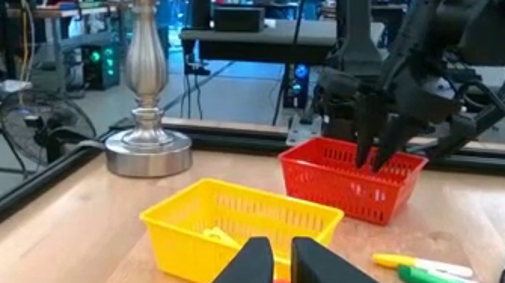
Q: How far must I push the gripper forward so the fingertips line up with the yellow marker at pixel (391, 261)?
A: About 0.314 m.
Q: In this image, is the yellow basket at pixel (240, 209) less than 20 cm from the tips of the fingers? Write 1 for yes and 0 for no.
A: 0
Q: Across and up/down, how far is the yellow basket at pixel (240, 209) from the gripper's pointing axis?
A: Right 0.001 m / down 0.157 m.
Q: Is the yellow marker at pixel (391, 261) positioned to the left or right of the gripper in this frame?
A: Right.
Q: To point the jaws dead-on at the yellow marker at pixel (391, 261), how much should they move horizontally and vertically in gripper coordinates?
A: Right 0.145 m / down 0.187 m.
